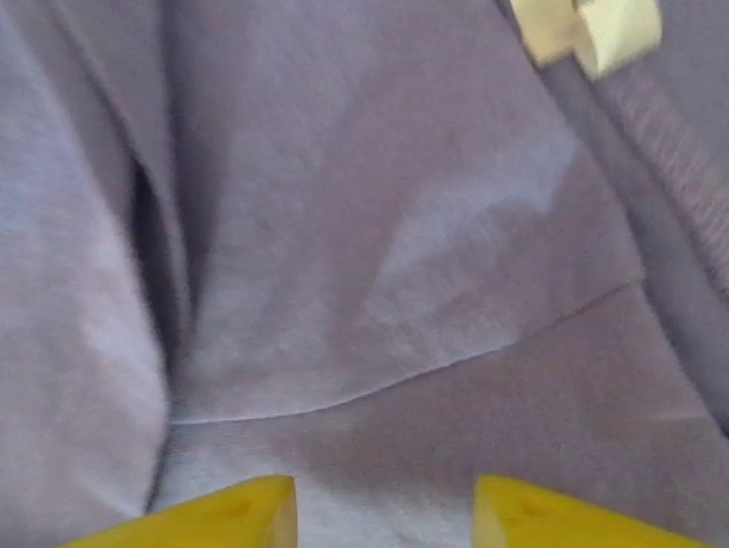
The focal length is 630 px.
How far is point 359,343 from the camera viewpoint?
108mm

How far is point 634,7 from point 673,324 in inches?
1.85

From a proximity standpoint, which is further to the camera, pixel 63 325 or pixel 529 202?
pixel 63 325

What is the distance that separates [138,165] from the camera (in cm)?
10.8

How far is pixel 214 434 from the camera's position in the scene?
0.384 ft

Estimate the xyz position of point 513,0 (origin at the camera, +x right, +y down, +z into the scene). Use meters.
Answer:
(0.022, -0.040, 0.090)

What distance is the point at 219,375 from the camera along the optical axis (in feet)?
0.38

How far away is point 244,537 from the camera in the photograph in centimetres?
7.2

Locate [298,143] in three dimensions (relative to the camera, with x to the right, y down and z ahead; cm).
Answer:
(-1.1, -2.1, 10.4)

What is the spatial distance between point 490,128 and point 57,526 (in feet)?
0.38

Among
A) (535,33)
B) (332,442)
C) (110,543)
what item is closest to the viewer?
(110,543)

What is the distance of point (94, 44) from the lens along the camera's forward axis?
0.338ft

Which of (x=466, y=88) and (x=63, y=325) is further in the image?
(x=63, y=325)

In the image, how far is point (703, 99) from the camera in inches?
3.51

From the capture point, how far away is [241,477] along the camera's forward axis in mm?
118

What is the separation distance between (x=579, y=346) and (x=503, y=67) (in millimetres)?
45

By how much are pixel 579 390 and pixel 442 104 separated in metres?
0.05

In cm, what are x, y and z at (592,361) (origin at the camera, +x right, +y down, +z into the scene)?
(3.6, 1.4, 9.9)

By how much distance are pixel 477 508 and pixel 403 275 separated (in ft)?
0.12

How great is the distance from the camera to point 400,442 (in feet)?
0.36

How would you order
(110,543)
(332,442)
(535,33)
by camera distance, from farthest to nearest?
1. (332,442)
2. (535,33)
3. (110,543)

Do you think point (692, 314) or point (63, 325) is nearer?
point (692, 314)

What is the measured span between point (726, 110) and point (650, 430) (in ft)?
0.17
